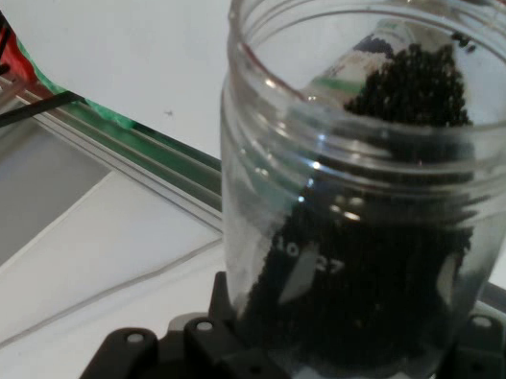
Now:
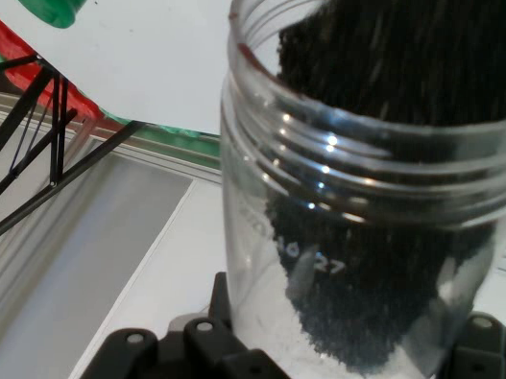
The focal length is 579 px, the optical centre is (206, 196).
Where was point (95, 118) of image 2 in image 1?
[27, 80]
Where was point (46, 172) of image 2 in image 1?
out of view
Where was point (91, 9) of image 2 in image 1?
out of view
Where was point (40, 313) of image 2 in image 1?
out of view
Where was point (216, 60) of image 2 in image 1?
[175, 52]
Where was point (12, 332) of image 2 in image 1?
out of view
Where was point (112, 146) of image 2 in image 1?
[39, 111]
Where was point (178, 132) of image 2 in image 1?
[109, 119]
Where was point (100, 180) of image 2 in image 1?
[13, 145]
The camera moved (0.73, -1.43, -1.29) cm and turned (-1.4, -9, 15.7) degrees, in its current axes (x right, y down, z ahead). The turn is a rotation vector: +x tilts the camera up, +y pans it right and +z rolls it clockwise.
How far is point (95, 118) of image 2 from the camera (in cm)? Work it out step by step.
In image 1: (27, 80)
Lens distortion: small
With the camera's turn undone = (27, 80) rotated by (1.4, 9, -15.7) degrees = (96, 109)
Parallax in y = 109 - 118 = -9 px, too small to triangulate
Depth by eye ~ 108.7 cm
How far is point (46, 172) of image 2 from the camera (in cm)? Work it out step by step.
In image 1: out of view, so can't triangulate
Depth by eye ~ 114.5 cm
